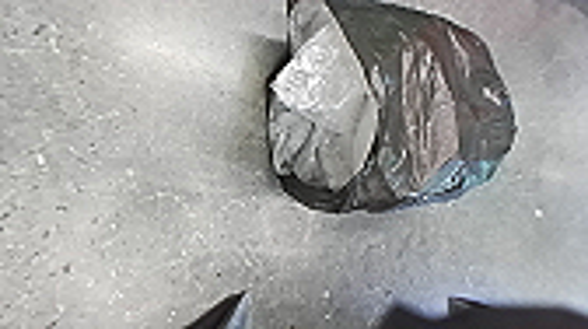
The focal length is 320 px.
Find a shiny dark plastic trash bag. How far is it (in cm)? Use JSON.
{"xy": [393, 131], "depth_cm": 33.2}
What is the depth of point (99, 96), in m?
0.41
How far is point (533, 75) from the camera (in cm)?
83.6
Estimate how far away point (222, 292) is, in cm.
46.9
